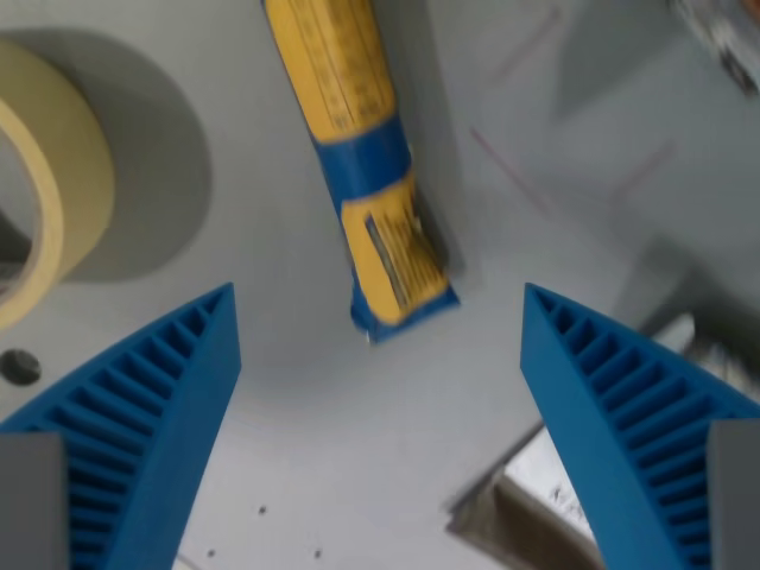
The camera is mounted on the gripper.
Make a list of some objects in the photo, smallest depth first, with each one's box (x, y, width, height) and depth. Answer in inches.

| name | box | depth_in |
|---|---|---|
| yellow and blue tube | [262, 0, 196, 342] | 8.8 |
| masking tape roll | [0, 40, 115, 290] | 9.2 |

